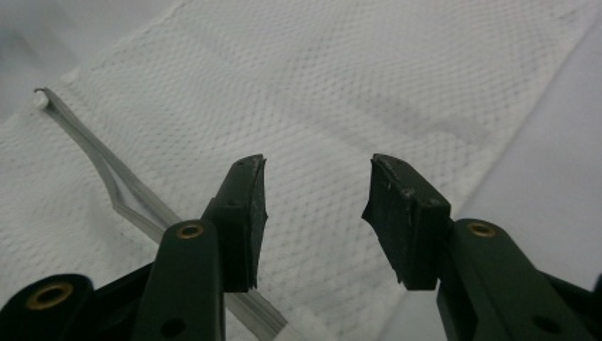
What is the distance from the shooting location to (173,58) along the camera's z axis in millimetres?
237

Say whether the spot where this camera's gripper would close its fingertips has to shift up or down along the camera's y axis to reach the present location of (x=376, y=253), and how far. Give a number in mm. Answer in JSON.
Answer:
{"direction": "down", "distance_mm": 33}

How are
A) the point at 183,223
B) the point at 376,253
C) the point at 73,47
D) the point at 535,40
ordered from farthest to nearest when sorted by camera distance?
1. the point at 73,47
2. the point at 535,40
3. the point at 376,253
4. the point at 183,223

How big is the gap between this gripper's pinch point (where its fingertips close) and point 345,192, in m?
0.061

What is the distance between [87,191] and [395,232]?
0.187m

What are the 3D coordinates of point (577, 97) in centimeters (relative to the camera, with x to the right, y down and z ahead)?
(17.6, -4.7, 19.4)

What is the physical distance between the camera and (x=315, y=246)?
15.3 cm

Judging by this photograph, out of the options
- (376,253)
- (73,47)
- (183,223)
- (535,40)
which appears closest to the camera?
(183,223)

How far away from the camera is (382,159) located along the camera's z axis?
10.0 centimetres

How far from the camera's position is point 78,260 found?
0.547 ft

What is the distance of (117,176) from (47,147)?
6.6 cm

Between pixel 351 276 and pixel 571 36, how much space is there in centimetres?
22.8

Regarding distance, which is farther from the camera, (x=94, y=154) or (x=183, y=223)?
(x=94, y=154)

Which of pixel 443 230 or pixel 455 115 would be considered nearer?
pixel 443 230

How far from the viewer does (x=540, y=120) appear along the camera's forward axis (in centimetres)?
18.9

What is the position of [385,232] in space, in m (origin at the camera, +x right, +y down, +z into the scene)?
(0.026, 0.019, 0.094)

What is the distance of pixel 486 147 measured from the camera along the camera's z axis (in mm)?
181

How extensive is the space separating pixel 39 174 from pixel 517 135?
0.303 m

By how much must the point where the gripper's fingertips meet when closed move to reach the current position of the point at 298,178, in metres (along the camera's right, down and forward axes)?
(-0.010, -0.004, 0.063)

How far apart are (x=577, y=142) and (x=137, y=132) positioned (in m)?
0.272

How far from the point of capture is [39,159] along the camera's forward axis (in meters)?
0.205

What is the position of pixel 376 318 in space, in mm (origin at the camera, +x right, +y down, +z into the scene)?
(36, 69, 143)

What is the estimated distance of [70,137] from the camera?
212 millimetres

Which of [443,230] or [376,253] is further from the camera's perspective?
[376,253]

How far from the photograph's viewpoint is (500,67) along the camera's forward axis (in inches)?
8.09

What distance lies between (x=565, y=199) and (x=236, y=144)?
0.615 feet

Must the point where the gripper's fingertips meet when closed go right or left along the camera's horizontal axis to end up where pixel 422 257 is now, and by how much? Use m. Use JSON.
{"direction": "right", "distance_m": 0.022}
